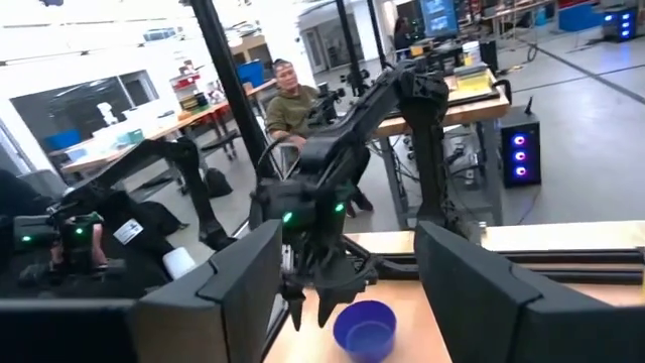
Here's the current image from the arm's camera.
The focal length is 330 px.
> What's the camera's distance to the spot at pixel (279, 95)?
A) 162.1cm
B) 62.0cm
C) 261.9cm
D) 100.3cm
C
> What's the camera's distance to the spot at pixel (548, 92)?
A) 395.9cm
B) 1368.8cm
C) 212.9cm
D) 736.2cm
A
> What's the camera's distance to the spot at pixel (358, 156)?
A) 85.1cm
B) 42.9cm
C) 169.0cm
B
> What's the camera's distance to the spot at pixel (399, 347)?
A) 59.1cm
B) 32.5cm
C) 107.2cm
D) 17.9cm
A
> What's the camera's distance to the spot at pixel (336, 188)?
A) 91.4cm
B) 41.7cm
B
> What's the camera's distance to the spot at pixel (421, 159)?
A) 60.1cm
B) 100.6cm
A
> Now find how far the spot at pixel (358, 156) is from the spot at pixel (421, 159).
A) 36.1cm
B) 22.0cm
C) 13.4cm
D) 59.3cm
B
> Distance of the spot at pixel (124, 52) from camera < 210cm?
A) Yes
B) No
B
